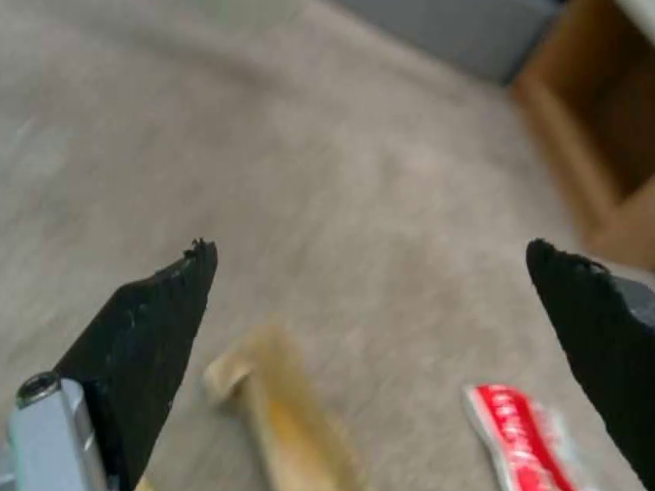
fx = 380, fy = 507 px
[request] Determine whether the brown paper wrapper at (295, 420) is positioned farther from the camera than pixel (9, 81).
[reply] no
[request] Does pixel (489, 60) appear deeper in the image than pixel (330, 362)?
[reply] yes
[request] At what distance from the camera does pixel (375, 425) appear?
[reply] about 381 millimeters
